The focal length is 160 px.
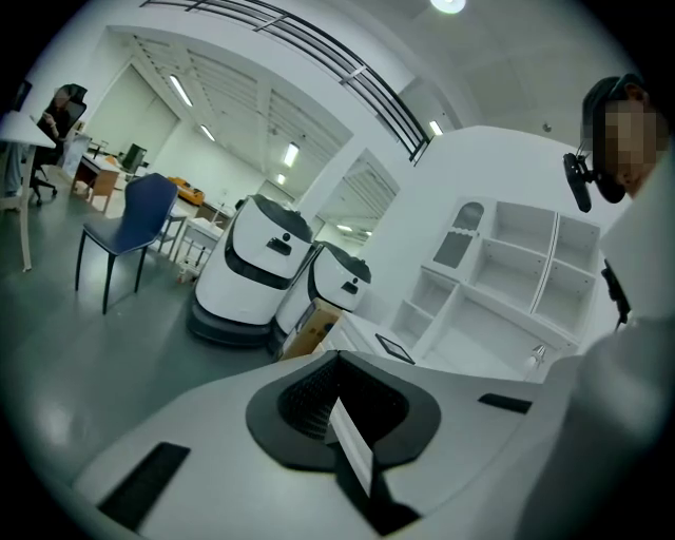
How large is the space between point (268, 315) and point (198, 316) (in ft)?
1.629

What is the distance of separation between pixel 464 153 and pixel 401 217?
1164 millimetres

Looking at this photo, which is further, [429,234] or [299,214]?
[429,234]

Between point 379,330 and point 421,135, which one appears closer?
point 379,330

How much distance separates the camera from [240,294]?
0.932 metres

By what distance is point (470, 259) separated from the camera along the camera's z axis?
772 millimetres

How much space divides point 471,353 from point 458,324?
0.207 meters

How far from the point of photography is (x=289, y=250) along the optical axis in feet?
3.353

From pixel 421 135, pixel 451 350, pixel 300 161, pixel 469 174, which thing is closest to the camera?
pixel 451 350

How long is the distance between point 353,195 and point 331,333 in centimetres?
345.8

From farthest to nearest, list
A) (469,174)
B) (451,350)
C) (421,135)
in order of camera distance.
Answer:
(421,135)
(469,174)
(451,350)

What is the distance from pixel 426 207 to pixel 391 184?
805mm

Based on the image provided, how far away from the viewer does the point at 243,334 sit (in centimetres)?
99.5

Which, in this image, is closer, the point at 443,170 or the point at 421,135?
the point at 443,170

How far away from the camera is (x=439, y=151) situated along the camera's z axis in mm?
1693

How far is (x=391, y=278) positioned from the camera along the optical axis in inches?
58.38

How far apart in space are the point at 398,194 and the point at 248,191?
578.7cm

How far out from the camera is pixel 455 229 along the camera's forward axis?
90.2cm

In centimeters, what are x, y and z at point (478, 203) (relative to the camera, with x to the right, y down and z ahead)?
(96.4, -47.0, 81.8)

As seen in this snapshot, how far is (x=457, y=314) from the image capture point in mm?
883

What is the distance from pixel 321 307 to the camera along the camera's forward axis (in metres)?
0.963

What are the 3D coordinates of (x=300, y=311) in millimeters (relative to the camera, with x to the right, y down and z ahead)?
(-280, 309, 1206)

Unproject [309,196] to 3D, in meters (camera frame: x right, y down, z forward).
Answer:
(-0.294, -0.840, 1.661)
